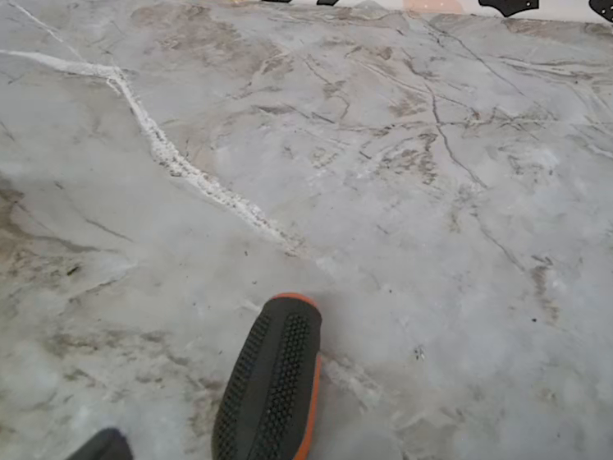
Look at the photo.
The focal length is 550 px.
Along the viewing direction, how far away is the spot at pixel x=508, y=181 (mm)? 291 mm
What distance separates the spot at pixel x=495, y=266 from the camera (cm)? 25.5 cm
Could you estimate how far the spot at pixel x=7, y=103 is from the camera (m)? 0.347 m
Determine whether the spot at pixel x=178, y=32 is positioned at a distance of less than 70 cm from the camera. yes
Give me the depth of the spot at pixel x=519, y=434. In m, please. 0.204 m
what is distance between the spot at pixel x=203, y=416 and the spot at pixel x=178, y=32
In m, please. 0.277 m
